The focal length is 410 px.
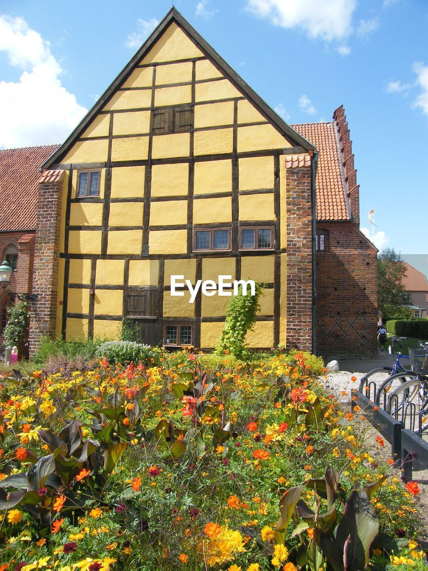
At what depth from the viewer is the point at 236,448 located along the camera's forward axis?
10.9 feet

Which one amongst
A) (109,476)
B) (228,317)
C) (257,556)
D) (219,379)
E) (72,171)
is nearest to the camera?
(257,556)

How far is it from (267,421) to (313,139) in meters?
16.1

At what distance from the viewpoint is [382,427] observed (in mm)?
4309

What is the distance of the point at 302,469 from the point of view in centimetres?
302

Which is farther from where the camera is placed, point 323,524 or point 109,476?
point 109,476

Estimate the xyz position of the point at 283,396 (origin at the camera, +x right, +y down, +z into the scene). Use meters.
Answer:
(0.76, 1.22, 4.49)

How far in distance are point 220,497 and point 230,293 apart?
803 cm

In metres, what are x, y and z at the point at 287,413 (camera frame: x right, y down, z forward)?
(0.69, 1.20, 3.83)

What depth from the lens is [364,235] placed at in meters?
15.0

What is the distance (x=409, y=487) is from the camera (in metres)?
2.33

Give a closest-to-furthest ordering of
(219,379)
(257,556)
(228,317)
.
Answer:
(257,556), (219,379), (228,317)

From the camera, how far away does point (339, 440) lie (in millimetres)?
3410

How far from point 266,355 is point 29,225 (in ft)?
43.0

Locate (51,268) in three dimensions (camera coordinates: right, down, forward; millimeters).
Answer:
(-4631, -476, 11641)

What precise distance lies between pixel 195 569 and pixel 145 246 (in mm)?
9753

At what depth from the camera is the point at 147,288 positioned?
11.2 metres

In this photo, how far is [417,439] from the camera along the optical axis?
3662 mm

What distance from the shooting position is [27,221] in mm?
18172

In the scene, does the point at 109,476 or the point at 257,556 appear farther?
the point at 109,476

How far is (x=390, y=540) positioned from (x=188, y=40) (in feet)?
41.4

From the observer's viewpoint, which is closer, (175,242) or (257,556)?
(257,556)

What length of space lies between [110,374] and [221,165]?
718cm
